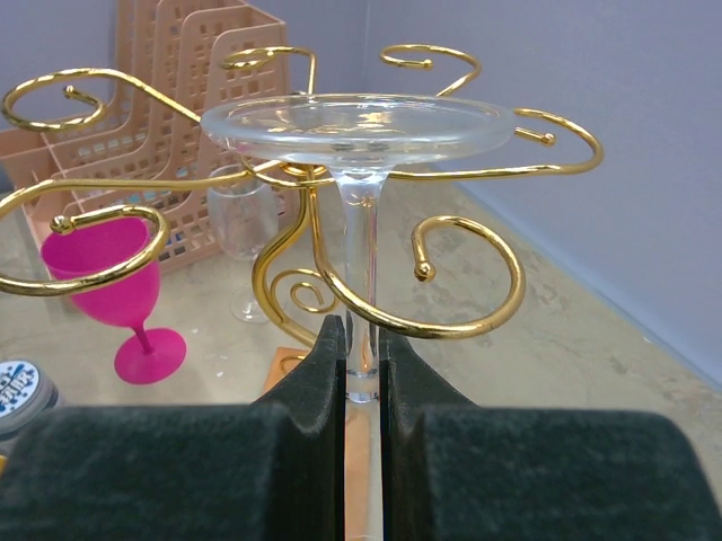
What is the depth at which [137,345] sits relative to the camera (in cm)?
49.0

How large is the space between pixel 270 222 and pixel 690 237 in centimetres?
47.8

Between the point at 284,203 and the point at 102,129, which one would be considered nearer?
the point at 284,203

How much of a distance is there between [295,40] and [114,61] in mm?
313

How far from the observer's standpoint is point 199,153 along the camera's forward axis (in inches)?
20.24

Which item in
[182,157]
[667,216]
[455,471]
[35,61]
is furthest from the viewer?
[35,61]

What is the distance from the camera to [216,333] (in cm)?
51.7

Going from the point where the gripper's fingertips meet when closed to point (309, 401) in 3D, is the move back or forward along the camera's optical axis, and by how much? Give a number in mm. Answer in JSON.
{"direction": "back", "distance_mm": 72}

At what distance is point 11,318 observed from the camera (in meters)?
0.513

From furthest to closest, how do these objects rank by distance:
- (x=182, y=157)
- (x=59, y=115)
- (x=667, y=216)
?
(x=59, y=115) → (x=182, y=157) → (x=667, y=216)

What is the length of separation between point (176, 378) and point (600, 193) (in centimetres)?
56.8

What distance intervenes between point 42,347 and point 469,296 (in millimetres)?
508

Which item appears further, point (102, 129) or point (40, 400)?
point (102, 129)

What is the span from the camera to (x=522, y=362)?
513 mm

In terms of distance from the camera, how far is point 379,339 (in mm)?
118

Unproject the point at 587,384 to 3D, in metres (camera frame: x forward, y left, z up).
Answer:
(0.495, -0.246, -0.122)

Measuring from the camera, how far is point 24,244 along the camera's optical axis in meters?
0.601

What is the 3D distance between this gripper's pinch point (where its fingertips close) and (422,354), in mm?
376

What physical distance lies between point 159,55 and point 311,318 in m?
0.394

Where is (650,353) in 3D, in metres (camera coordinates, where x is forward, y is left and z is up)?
(0.533, -0.343, -0.093)

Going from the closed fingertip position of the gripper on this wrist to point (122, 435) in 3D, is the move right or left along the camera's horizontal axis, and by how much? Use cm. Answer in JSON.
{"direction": "left", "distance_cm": 1.8}

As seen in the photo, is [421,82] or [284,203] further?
[421,82]

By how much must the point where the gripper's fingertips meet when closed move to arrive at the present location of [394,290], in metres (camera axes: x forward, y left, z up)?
(0.433, -0.035, -0.002)

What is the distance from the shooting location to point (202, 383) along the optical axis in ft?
1.537

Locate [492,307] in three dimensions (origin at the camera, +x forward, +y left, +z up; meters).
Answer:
(0.573, -0.160, -0.040)

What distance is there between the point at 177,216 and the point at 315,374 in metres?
0.512

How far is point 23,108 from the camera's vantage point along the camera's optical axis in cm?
67.1
